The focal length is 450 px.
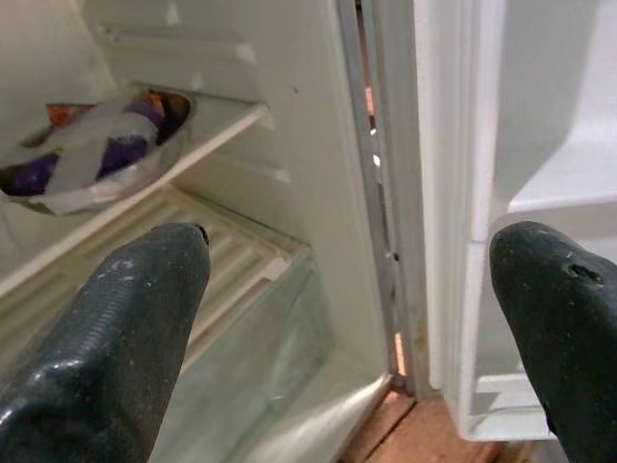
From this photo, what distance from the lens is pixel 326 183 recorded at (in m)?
0.435

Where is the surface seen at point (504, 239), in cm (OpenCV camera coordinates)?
(4.3, 0.2, 9.8)

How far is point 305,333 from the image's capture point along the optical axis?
0.600 m

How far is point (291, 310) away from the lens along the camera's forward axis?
54.9 centimetres

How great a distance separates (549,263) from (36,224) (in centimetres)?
31.6

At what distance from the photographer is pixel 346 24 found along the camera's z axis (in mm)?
310

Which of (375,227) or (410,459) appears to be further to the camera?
(410,459)

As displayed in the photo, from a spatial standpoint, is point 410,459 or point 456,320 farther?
point 410,459

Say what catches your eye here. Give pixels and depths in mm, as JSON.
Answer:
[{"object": "fridge shelf", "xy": [132, 194], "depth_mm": 325}, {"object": "round foil-covered dish", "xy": [92, 151], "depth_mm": 329}]

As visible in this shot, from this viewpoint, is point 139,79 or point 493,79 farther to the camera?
point 139,79

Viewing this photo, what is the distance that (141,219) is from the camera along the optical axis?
0.586 metres

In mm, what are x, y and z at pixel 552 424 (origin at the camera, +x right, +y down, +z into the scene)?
(44, 35, 81)

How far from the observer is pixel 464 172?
269 millimetres

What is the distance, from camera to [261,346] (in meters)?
0.530

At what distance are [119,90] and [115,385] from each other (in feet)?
1.841

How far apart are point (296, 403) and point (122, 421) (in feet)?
1.944

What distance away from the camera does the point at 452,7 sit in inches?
8.92

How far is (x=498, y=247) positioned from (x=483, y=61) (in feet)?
0.509
